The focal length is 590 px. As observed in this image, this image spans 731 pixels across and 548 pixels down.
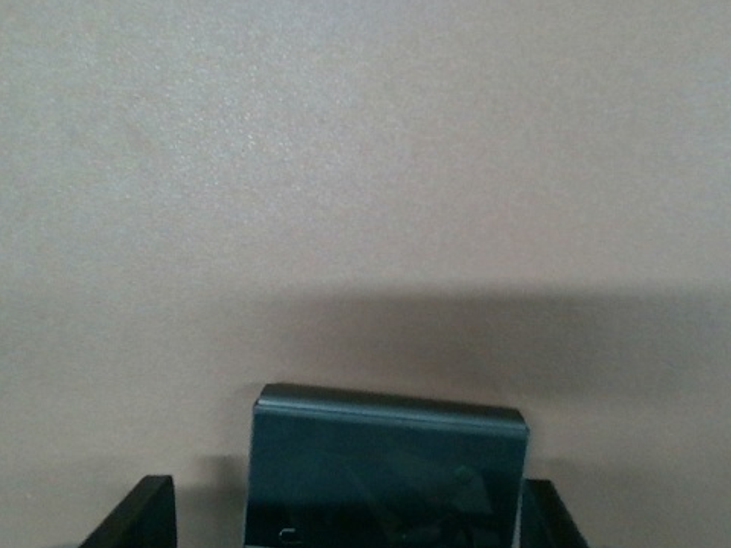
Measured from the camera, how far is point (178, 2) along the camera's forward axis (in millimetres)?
159

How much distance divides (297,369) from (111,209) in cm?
6.7

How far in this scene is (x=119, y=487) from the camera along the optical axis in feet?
0.558

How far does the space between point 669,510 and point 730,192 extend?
0.092 m

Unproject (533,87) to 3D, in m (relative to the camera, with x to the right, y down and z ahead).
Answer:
(0.045, -0.050, 0.157)

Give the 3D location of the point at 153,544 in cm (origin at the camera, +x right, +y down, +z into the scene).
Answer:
(-4.9, 6.3, 13.8)

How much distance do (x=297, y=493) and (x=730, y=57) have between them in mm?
164

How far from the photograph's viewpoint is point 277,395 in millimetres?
155

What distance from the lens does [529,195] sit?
16.0 centimetres

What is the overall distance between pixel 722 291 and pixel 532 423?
6.5 cm

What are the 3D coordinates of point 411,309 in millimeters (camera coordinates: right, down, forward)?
(13, 10, 163)

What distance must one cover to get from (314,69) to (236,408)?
0.315ft

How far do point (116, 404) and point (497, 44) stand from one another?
144 mm

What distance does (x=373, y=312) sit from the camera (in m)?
0.164

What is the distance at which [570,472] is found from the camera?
0.165 m

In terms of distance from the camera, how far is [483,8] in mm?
156

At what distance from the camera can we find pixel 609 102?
0.157 m

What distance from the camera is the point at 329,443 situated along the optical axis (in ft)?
0.496
